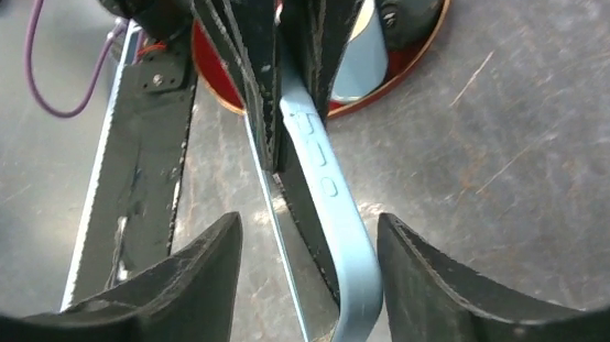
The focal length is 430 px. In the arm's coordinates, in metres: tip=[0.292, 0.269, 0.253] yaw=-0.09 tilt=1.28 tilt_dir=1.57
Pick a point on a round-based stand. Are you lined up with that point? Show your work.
Round-based stand: at (403, 61)
Spot straight below the gripper: (309, 226)
Gap right in the picture ≈ 0.028 m
Gap up in the picture ≈ 0.219 m
Picture right, in the arm's axes = (cos(yaw), sin(yaw)) = (cos(-0.09), sin(-0.09)) = (0.996, -0.090)
Picture up, in the arm's axes = (-sin(yaw), cos(yaw)) = (0.090, 0.996)
Move = gap right × picture right + gap up × picture up = 0.028 × (0.996, -0.090) + 0.219 × (0.090, 0.996) = (0.048, 0.216) m
New position = tip + move = (0.292, 0.269) + (0.048, 0.216) = (0.340, 0.485) m
Length of the move = √(0.048² + 0.216²) = 0.221 m
Lined up (within 0.02 m)? 0.221 ≥ 0.02, so no
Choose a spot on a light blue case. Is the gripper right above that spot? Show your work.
Light blue case: at (352, 251)
Spot straight below the gripper: (309, 226)
Gap right in the picture ≈ 0.021 m
Gap up in the picture ≈ -0.015 m
Picture right, in the arm's axes = (cos(yaw), sin(yaw)) = (cos(-0.09), sin(-0.09)) = (0.996, -0.090)
Picture up, in the arm's axes = (-sin(yaw), cos(yaw)) = (0.090, 0.996)
Move = gap right × picture right + gap up × picture up = 0.021 × (0.996, -0.090) + (-0.015) × (0.090, 0.996) = (0.020, -0.017) m
New position = tip + move = (0.292, 0.269) + (0.020, -0.017) = (0.312, 0.252) m
Length of the move = √(0.020² + (-0.017)²) = 0.026 m
Lined up (within 0.02 m)? 0.026 ≥ 0.02, so no
